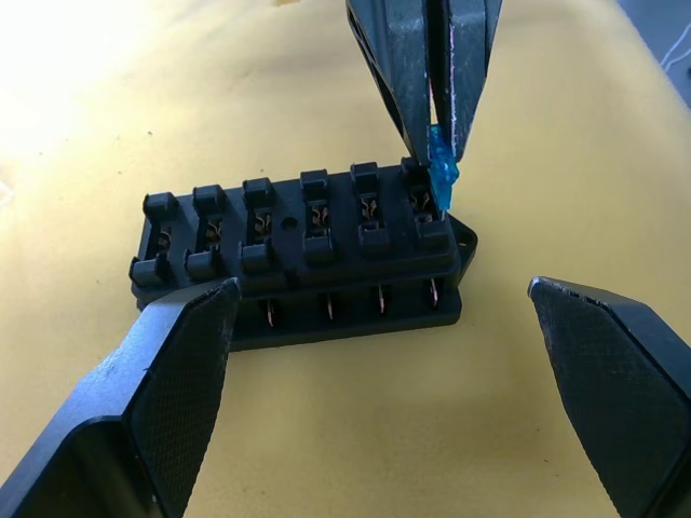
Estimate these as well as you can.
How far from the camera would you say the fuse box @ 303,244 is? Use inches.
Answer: 4.4 in
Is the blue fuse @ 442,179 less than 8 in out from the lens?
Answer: Yes
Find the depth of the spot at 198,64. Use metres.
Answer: 0.217 m
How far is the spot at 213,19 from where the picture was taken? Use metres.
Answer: 0.240 m
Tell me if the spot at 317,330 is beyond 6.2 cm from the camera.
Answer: Yes
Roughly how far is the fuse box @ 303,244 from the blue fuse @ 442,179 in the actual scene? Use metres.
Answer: 0.040 m
